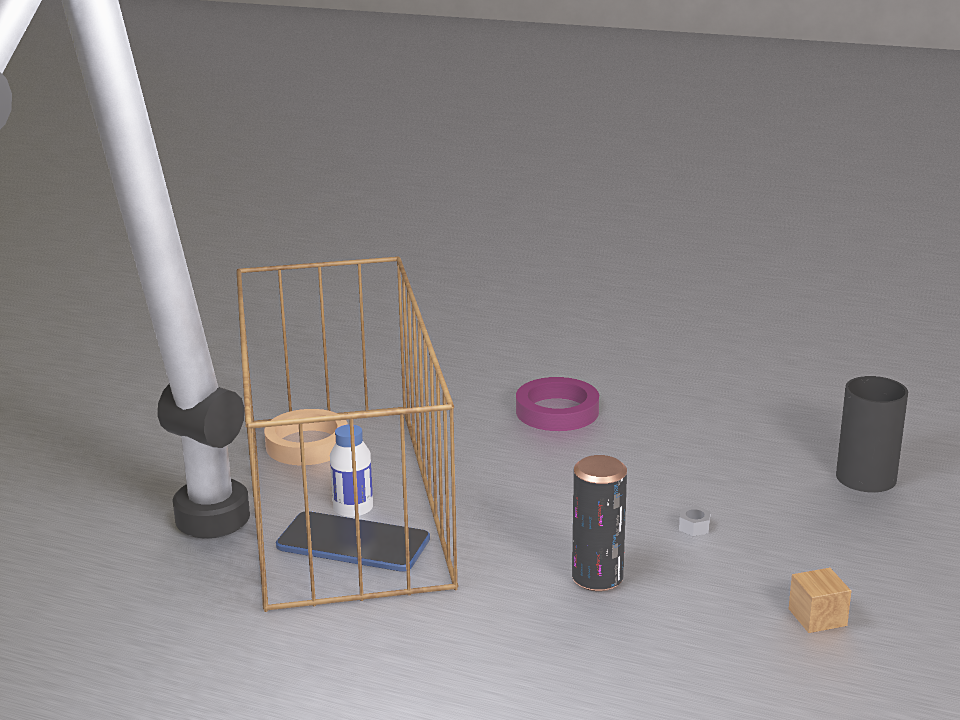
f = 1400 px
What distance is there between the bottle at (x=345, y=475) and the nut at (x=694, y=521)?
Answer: about 0.38 meters
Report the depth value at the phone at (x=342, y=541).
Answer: about 1.50 meters
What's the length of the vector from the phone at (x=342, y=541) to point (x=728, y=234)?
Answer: about 1.12 meters
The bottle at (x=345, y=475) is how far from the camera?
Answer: about 1.54 meters
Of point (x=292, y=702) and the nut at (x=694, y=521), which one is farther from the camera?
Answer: the nut at (x=694, y=521)
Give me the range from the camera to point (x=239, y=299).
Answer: about 1.59 meters
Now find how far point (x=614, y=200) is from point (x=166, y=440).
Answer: about 1.11 meters
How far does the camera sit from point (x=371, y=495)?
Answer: about 1.57 meters
